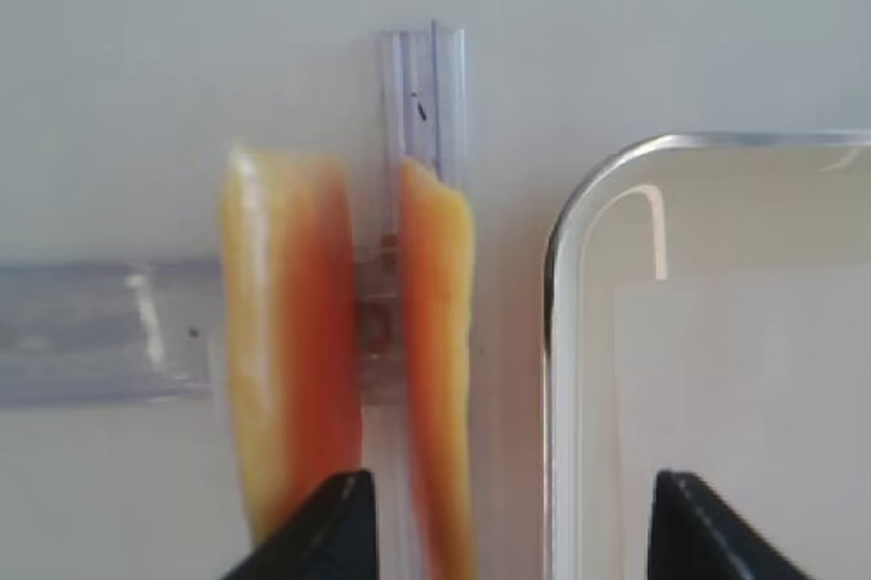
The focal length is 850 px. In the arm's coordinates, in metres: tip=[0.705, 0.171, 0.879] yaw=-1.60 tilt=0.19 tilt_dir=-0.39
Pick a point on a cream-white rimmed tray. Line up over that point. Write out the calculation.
Cream-white rimmed tray: pixel (551, 451)
Where the gripper would land: (484, 351)
Offset right in the image ≈ 0.017 m
Offset up in the image ≈ -0.026 m
Image right, in the arm's axes = (cos(yaw), sin(yaw)) = (cos(-1.60), sin(-1.60)) = (-0.029, -1.000)
Image up, in the arm's axes = (-sin(yaw), cos(yaw)) = (1.000, -0.029)
Move = offset right × image right + offset up × image up = 0.017 × (-0.029, -1.000) + (-0.026) × (1.000, -0.029) = (-0.026, -0.016) m
Goal = tip + move = (0.705, 0.171) + (-0.026, -0.016) = (0.679, 0.155) m
Length of the move = √((-0.026)² + (-0.016)²) = 0.031 m
Lined up before the move (within 0.02 m)? 0.031 ≥ 0.02, so no
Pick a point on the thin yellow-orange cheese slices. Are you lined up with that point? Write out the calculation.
Thin yellow-orange cheese slices: pixel (438, 451)
Where the gripper would land: (484, 351)
Offset right in the image ≈ -0.011 m
Offset up in the image ≈ 0.009 m, ignoring height (the point only appears below the landing spot because of the viewpoint)
Image right, in the arm's axes = (cos(yaw), sin(yaw)) = (cos(-1.60), sin(-1.60)) = (-0.029, -1.000)
Image up, in the arm's axes = (-sin(yaw), cos(yaw)) = (1.000, -0.029)
Move = offset right × image right + offset up × image up = -0.011 × (-0.029, -1.000) + 0.009 × (1.000, -0.029) = (0.009, 0.011) m
Goal = tip + move = (0.705, 0.171) + (0.009, 0.011) = (0.714, 0.182) m
Length of the move = √(0.009² + 0.011²) = 0.014 m
Lined up (within 0.02 m)? 0.014 < 0.02, so yes
